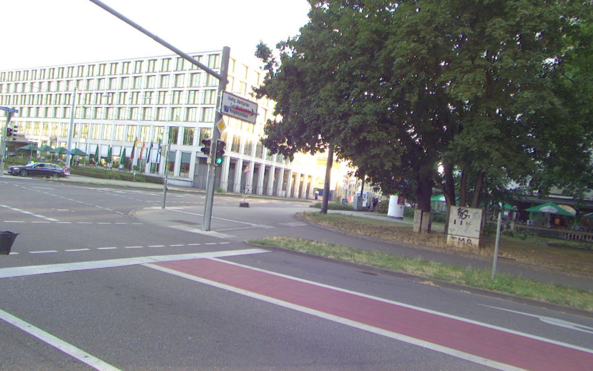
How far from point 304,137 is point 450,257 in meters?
7.16

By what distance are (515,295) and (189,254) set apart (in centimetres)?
741

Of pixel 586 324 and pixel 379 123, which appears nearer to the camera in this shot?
pixel 586 324

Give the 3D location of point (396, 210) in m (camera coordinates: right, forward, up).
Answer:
(8.97, 37.01, -2.17)

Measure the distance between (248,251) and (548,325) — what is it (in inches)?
276

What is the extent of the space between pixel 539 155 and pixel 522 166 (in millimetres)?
2800

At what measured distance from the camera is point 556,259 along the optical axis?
1518cm

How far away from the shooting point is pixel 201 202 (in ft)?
98.6

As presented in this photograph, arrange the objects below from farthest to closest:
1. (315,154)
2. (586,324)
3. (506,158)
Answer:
(315,154) > (506,158) > (586,324)

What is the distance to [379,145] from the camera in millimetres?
14613

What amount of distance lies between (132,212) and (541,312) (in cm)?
1548

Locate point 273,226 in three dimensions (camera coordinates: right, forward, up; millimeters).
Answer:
(-1042, 18301, -1753)

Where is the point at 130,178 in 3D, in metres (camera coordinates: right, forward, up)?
(-24.38, 58.90, 1.03)

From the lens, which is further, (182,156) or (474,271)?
(182,156)

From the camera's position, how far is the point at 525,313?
26.0 feet

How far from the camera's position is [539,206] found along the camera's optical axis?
38.3m

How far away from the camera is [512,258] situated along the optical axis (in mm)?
14672

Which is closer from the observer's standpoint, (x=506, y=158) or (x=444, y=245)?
(x=506, y=158)

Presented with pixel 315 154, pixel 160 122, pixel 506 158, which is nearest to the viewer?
pixel 506 158

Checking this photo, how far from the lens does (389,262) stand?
11580mm

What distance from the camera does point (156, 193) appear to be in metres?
31.3

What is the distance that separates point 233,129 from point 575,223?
168 ft

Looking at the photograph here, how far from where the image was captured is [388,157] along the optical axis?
14329 millimetres
